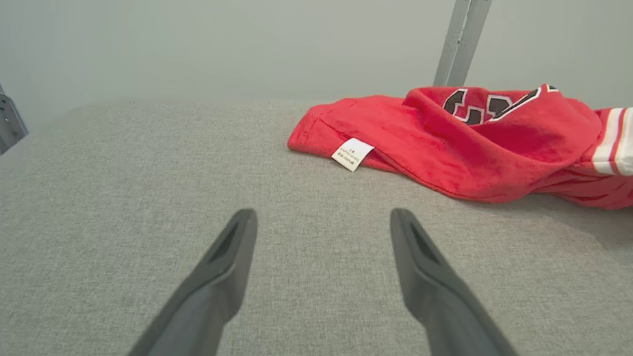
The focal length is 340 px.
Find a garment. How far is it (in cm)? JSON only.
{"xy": [491, 147], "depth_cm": 26.3}
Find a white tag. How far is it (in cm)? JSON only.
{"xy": [354, 148], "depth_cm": 30.7}
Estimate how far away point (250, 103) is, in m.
0.426
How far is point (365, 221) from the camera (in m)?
0.256
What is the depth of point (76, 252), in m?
0.222
